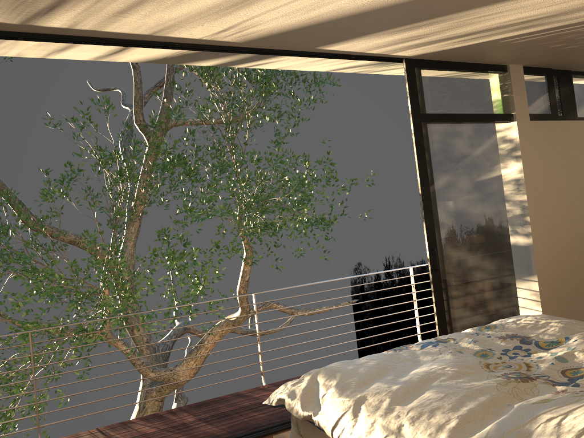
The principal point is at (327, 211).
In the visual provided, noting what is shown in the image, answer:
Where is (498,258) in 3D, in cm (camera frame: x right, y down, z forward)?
(141, 38, 416)

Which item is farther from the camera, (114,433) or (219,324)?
(219,324)

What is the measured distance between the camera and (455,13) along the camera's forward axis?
273 centimetres

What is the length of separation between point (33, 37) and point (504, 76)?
3542 millimetres

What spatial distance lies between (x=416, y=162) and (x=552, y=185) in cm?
145

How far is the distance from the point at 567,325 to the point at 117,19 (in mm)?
2791

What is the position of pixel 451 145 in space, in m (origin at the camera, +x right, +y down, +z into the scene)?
(1.00, -0.53, 4.04)

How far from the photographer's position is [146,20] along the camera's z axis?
2618mm

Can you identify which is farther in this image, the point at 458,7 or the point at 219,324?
the point at 219,324

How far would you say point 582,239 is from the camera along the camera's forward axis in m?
4.59

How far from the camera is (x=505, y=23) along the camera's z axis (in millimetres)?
2976

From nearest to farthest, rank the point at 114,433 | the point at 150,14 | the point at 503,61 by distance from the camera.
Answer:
1. the point at 150,14
2. the point at 114,433
3. the point at 503,61

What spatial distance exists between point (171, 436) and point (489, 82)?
3645mm

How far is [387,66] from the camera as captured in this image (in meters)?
4.26

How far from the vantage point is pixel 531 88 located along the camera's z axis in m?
4.51

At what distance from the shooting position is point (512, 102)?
437 centimetres

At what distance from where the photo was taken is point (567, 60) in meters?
4.26

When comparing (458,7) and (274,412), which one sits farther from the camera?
(274,412)

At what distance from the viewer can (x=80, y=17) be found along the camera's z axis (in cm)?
252

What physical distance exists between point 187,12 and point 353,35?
1.06 metres

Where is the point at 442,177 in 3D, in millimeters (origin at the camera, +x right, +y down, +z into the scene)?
(910, -266, 3966)

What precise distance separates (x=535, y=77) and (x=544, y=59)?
360 mm

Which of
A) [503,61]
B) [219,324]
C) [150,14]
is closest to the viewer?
[150,14]
